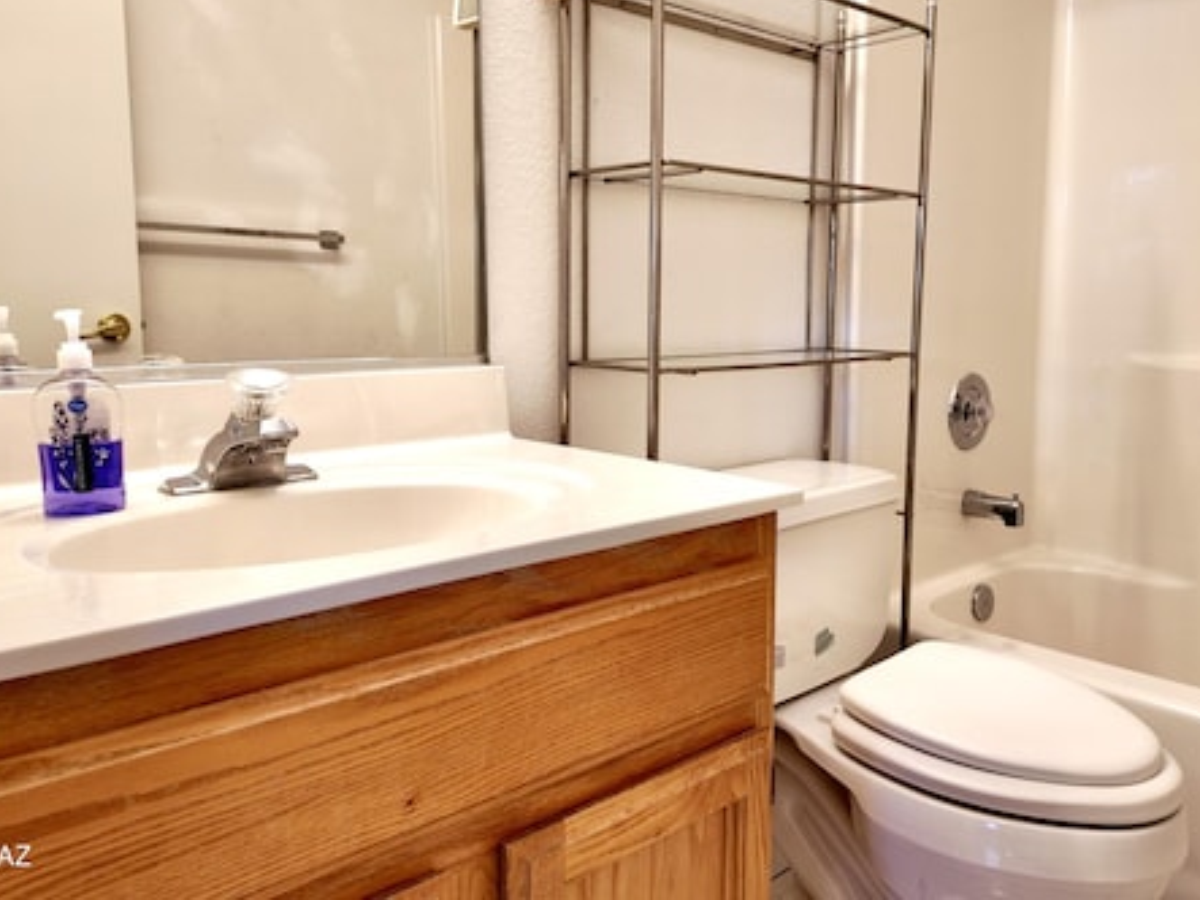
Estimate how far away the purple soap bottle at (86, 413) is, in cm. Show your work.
Edge pixels: (68, 308), (86, 516)
Physical size ≈ 18.0 cm
Apparent size = √((86 - 68)² + (516 - 308)²) = 209 px
Focal length ≈ 970 px
Depth = focal length · physical size / apparent size = 970 · 18.0 / 209 = 83.5 cm
